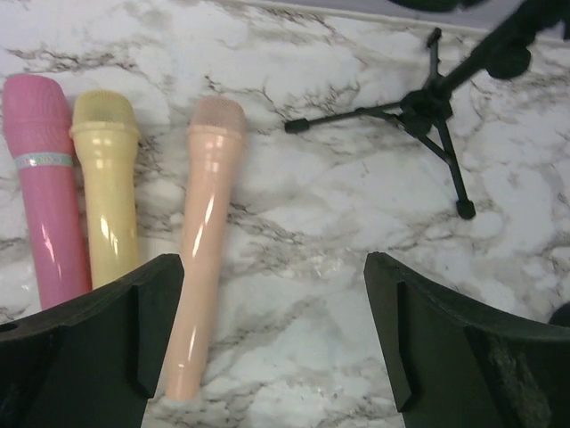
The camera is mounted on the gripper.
With the camera held level facing north, which way from centre lies the tripod leg at column 466, row 207, east or west?

East.

Turning the camera which way, left or right, would fail to move the stand at column 501, row 53 toward the centre of the frame?

Left.

For a viewer looking at a mirror reflection of this photo, which item sits on the right-hand side, the microphone at column 216, row 131 or the tripod leg at column 466, row 207?

The microphone.

If a horizontal line sweeps down the photo from its top edge, which would it touch first, the tripod leg at column 466, row 207 or the microphone at column 216, row 131?

The microphone.

From the camera's perspective, if the gripper moves sideways to knock the microphone at column 216, row 131 aside, is the gripper side farthest from the microphone at column 216, row 131 its right or left?

Right.

